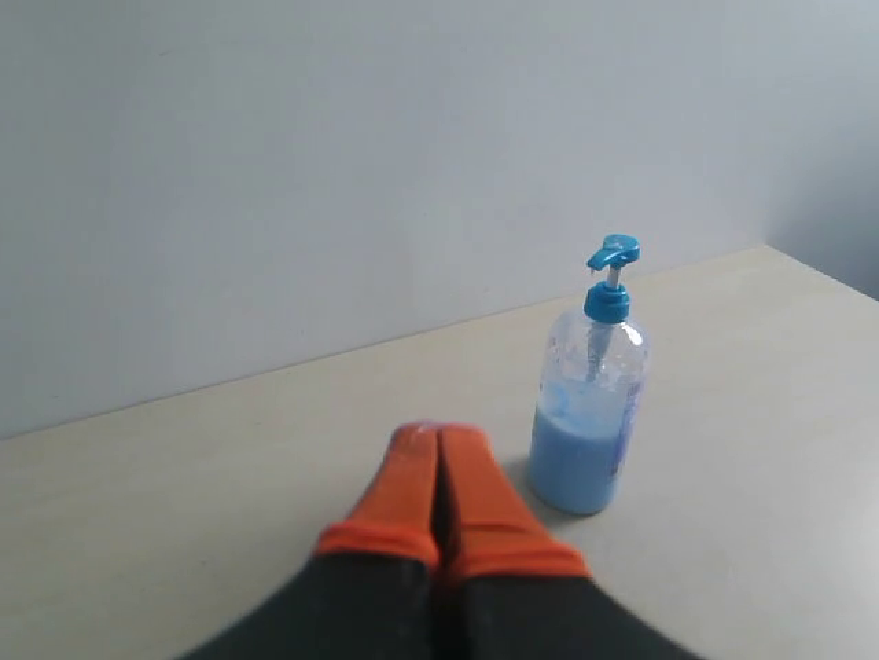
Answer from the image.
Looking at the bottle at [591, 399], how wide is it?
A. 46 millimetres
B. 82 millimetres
B.

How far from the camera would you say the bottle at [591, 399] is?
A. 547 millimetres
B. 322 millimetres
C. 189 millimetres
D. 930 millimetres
A.

